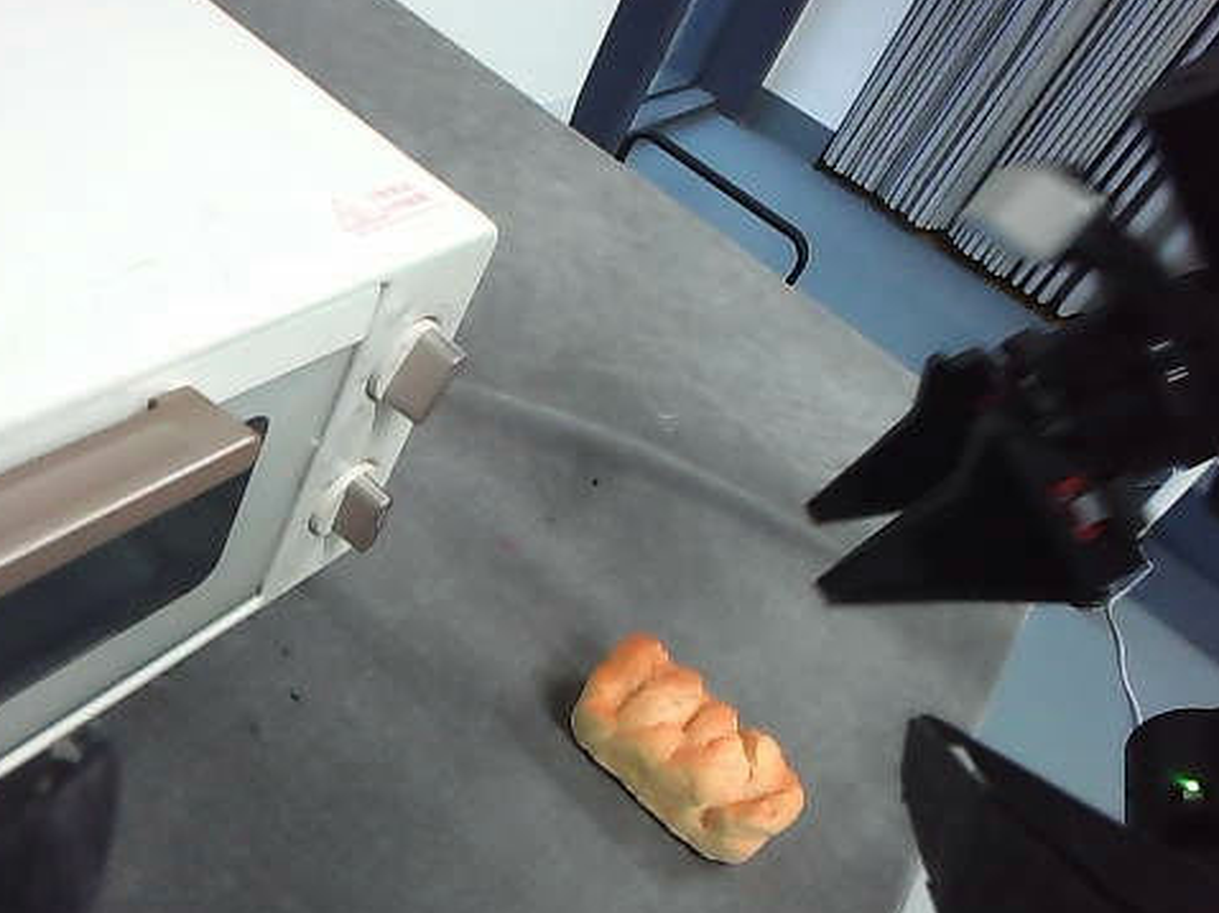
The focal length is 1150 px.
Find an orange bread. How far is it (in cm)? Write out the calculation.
Position in the image: (687, 748)
Opposite edges: (594, 671), (776, 835)
Span in the image = √((776 - 594)² + (835 - 671)²) = 245 px
Physical span ≈ 10.2 cm
Distance from the camera = focal length × physical span / span in the image = 1150 × 10.2 / 245 = 47.9 cm
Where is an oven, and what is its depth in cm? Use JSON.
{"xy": [14, 248], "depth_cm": 29.7}
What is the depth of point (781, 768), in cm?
50.1
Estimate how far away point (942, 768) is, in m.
0.110
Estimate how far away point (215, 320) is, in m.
0.309
